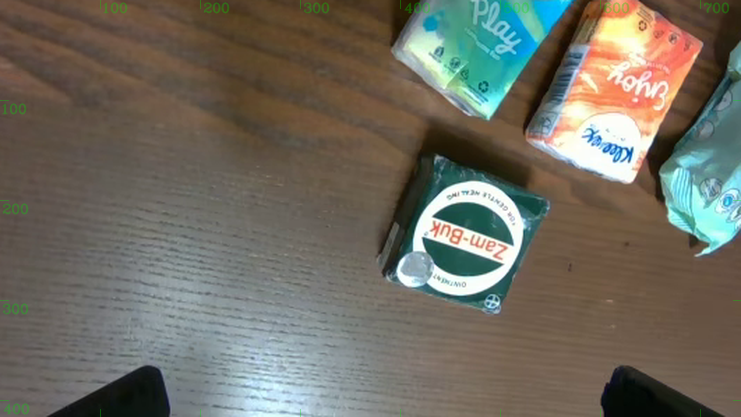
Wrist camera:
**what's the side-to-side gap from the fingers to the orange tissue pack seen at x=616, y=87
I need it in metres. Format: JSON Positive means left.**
{"left_m": -0.107}

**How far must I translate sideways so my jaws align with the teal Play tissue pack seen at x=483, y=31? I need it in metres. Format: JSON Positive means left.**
{"left_m": -0.042}

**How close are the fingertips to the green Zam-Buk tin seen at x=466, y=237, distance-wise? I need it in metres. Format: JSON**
{"value_m": 0.124}

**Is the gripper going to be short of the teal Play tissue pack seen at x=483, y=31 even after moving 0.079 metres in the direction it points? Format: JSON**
{"value": true}

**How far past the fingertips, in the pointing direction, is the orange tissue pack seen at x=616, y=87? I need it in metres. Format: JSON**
{"value_m": 0.142}

